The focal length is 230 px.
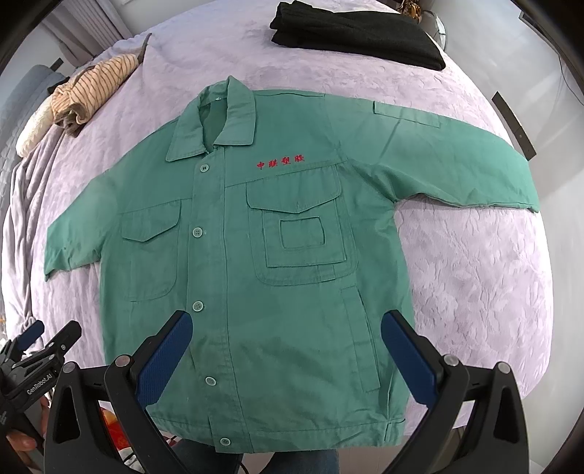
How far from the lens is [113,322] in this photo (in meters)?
0.32

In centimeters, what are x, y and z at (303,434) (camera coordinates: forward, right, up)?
(23.9, 2.3, -26.2)

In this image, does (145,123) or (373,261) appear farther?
(145,123)

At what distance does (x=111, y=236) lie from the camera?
36.2cm

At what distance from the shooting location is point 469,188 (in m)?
0.27

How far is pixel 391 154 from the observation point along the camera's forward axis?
0.995ft

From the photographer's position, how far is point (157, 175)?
1.201ft

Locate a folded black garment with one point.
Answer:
[358,32]

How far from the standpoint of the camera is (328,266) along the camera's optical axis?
284 mm

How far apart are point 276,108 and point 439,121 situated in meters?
0.31

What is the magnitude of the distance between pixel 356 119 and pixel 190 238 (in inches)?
13.13

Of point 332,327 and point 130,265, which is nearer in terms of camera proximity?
point 332,327

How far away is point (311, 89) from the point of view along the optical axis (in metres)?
0.35

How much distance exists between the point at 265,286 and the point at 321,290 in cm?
7.2

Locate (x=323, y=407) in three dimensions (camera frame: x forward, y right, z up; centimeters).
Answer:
(24.5, 4.9, -21.1)

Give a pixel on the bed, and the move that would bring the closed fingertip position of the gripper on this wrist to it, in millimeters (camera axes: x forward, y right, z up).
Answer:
(474, 274), offset (119, 278, 0)

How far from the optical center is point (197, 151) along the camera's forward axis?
1.187ft

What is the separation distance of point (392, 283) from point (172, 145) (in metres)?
0.45
